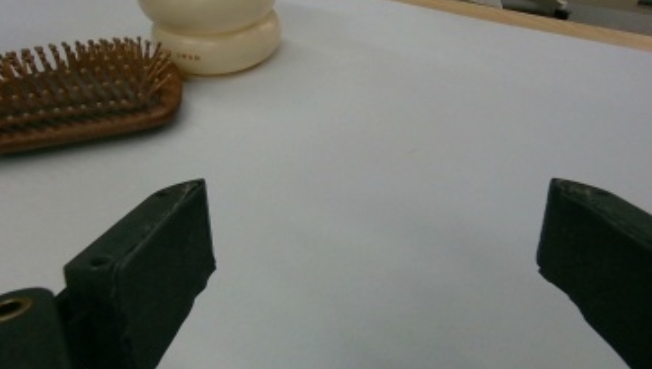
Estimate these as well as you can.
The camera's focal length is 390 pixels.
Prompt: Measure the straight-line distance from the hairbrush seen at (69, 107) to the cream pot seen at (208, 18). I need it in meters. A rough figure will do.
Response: 0.10 metres

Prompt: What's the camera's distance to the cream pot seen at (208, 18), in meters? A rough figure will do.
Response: 0.27 metres

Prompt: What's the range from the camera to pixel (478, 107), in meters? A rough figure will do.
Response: 0.27 metres

